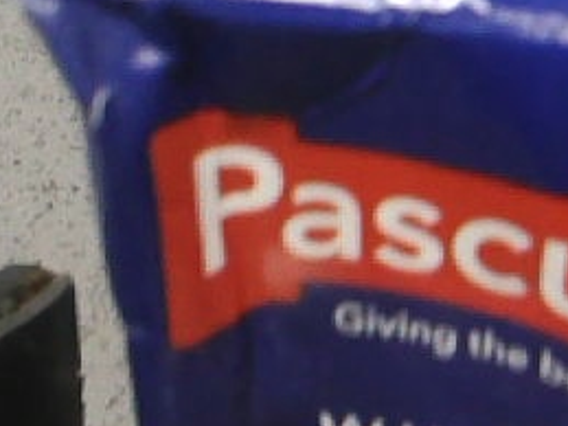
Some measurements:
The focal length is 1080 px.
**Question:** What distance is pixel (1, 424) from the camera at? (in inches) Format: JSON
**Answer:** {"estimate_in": 4.2}

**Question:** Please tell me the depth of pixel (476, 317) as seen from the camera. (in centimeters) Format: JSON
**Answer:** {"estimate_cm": 9.3}

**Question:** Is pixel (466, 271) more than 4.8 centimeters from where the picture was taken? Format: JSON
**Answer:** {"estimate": true}

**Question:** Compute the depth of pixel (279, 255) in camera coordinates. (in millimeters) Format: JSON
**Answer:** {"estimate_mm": 94}

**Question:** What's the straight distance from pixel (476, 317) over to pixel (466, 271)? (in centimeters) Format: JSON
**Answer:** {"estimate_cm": 0.5}

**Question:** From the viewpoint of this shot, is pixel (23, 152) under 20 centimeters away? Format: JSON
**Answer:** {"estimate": false}

